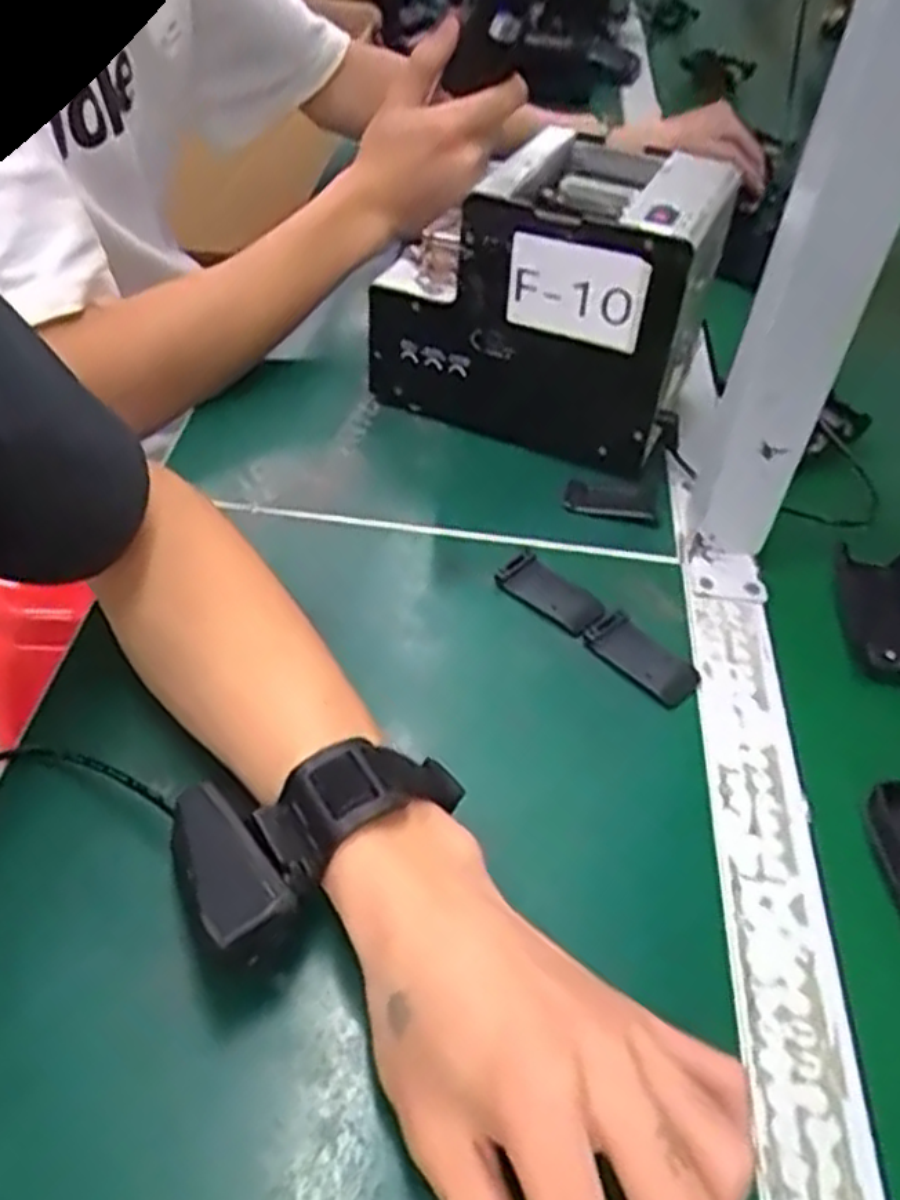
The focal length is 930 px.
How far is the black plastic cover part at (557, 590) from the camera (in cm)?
48.9
